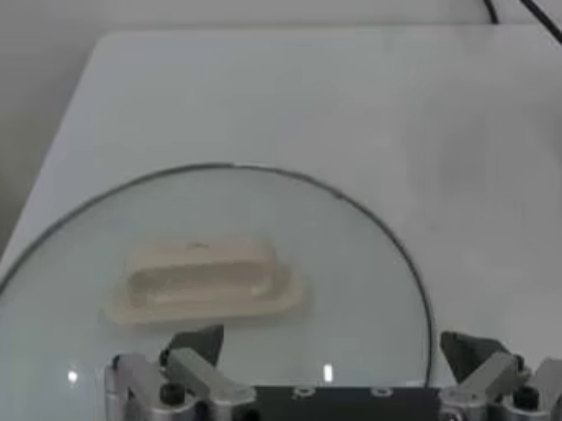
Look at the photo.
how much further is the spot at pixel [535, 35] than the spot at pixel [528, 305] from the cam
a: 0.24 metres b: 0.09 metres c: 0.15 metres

a

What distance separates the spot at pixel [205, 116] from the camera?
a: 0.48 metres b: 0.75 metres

a

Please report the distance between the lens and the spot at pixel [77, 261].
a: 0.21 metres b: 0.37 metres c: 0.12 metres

b

